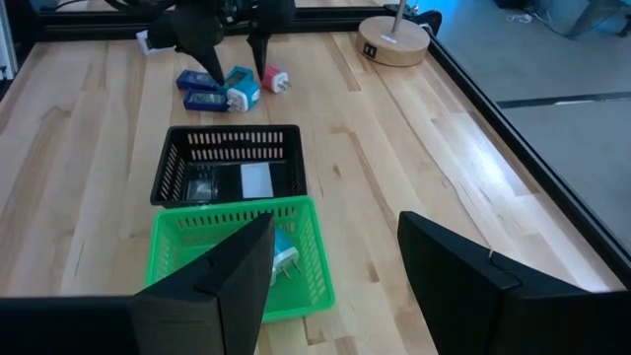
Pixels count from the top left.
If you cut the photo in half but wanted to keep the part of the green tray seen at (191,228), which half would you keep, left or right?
left
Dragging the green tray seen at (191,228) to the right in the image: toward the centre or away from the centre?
toward the centre
